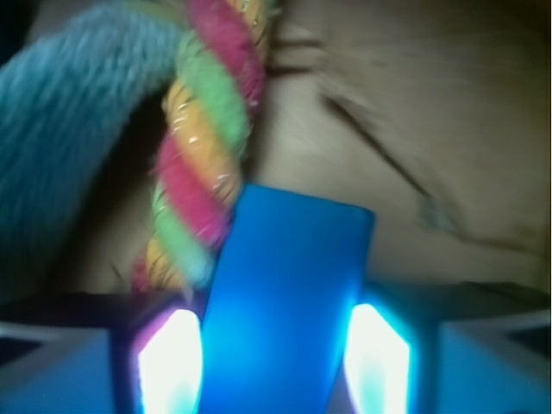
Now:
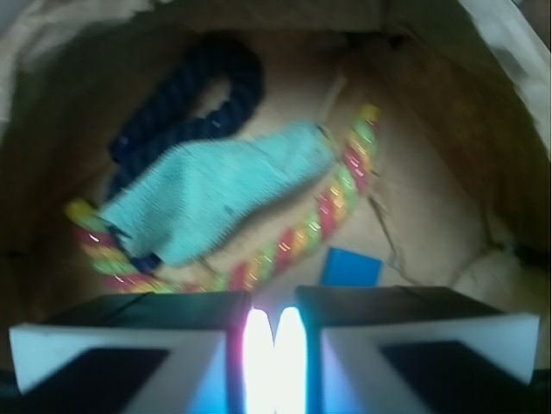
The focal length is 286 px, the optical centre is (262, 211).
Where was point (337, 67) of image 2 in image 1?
out of view
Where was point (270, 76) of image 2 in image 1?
out of view
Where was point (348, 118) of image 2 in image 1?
out of view
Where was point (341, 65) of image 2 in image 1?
out of view
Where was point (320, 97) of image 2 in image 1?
out of view
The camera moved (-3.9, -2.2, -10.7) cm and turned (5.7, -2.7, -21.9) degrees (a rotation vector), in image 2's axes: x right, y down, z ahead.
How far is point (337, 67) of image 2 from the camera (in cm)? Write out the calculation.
Match in image 1: out of view, so can't triangulate
Depth by eye: about 18.4 cm
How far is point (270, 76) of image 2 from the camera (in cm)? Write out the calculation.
Match in image 1: out of view, so can't triangulate
Depth by eye: about 18.5 cm
